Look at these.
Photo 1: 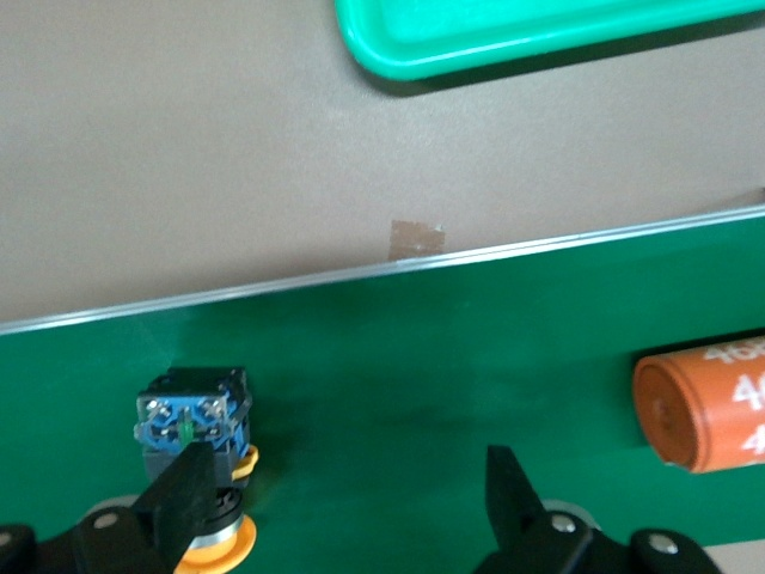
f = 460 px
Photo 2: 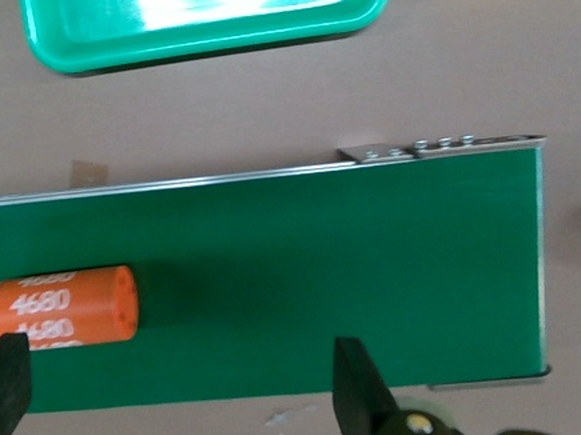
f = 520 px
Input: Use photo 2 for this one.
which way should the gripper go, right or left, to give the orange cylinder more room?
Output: right
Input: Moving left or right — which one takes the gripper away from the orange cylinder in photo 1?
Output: left
